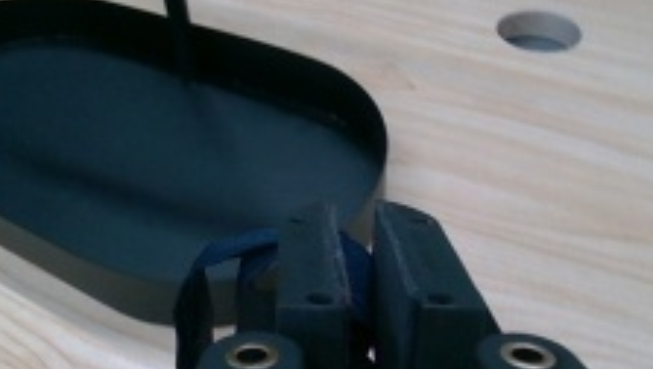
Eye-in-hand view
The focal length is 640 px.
Operator: What's the distance from my viewpoint to pixel (420,57)? Reply in plain English.
Robot: It's roughly 382 millimeters from the lens.
Operator: which one closer to camera, pixel (36,265) or pixel (390,218)? Reply in plain English.
Robot: Pixel (390,218) is closest.
Operator: Does pixel (194,86) lie beyond 200 millimeters of the camera? (Y/N)
Robot: Y
Operator: What's the distance from my viewpoint to pixel (300,262)? Reply in plain English.
Robot: Somewhere near 89 millimeters.
Operator: How far is it from pixel (194,86) over to pixel (36,265)? Reply in plain English.
Robot: 140 millimeters or so.
